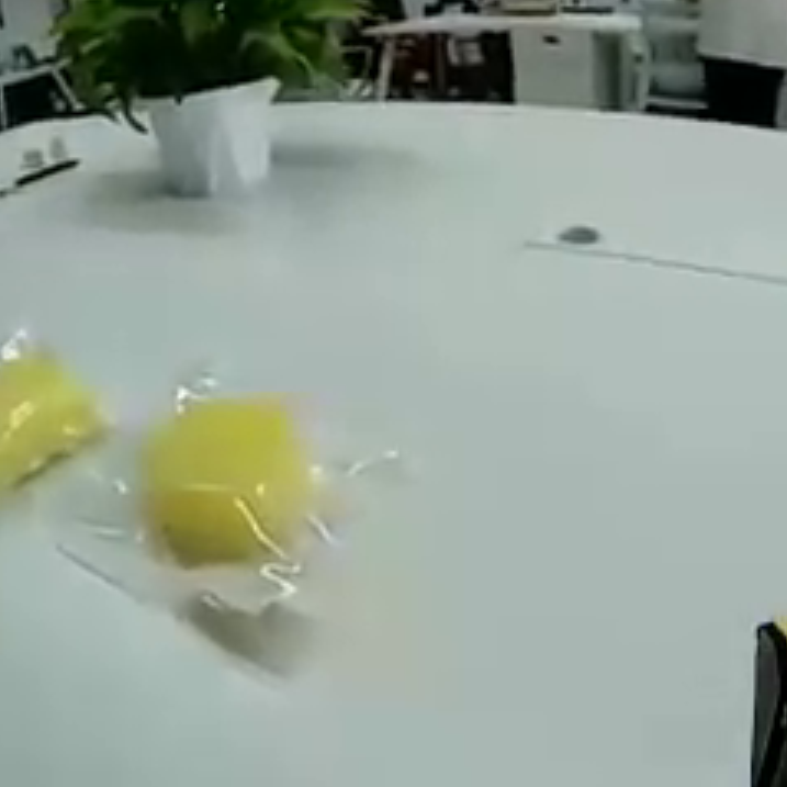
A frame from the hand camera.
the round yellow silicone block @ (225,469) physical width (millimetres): 75
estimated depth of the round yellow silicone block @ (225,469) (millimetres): 297
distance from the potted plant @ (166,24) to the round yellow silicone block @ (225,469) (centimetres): 58.8
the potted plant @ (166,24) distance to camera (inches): 27.6
